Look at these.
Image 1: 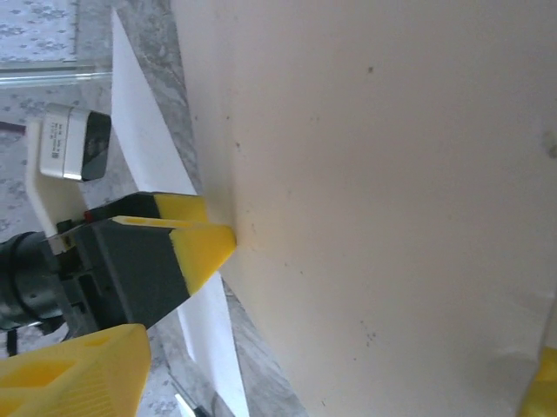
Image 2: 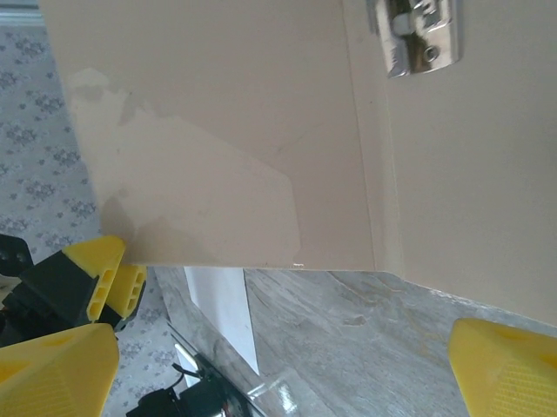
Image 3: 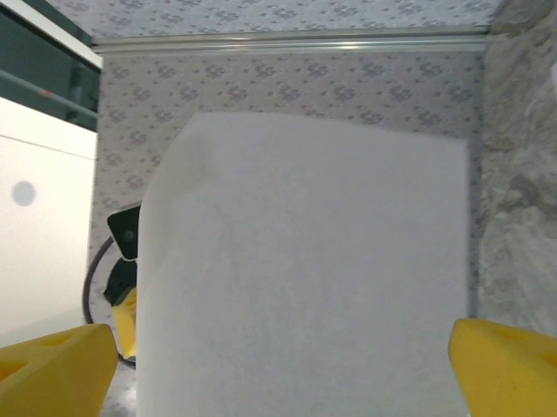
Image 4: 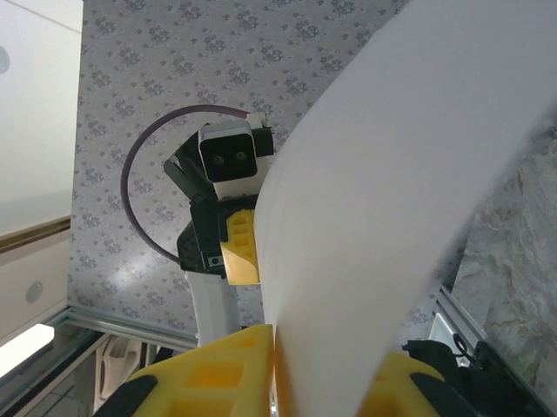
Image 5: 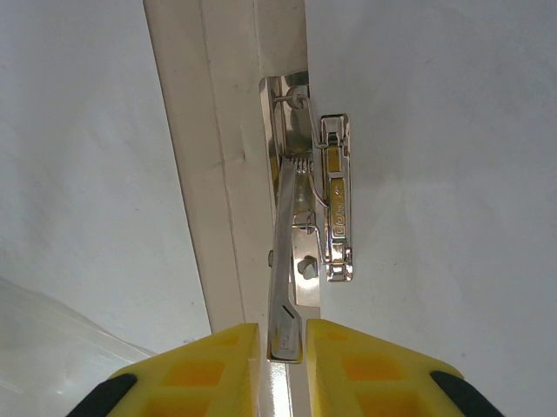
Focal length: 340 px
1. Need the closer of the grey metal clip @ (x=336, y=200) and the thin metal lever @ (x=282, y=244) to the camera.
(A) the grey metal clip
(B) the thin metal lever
B
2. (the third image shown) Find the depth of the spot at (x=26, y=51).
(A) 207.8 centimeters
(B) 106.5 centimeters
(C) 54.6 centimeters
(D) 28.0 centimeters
A
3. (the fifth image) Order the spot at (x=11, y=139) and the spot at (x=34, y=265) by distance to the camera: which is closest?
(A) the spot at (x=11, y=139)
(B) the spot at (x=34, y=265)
A
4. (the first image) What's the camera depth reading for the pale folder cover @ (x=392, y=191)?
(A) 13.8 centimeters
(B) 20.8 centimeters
A
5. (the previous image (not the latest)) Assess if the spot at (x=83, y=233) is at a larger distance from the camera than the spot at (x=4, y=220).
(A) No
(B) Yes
A
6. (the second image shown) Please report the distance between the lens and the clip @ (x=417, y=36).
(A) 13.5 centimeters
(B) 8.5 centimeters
A
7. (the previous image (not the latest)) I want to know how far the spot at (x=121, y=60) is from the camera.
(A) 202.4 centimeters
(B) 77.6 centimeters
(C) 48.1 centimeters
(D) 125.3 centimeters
B
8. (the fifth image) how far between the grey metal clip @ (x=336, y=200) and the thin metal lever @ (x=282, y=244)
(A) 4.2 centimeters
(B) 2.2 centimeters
A
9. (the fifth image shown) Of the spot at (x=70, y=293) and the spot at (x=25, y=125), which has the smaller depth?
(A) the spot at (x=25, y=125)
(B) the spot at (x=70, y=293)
A
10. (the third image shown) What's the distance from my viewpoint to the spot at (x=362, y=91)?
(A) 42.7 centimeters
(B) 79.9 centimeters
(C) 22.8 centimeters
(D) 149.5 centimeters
B
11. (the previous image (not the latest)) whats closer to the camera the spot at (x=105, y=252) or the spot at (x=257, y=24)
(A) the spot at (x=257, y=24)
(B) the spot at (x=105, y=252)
A
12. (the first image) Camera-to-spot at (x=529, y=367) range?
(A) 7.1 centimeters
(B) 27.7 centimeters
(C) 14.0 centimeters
A
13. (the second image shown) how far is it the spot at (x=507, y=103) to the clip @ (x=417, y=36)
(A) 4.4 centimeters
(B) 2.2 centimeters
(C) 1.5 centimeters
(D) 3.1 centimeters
A
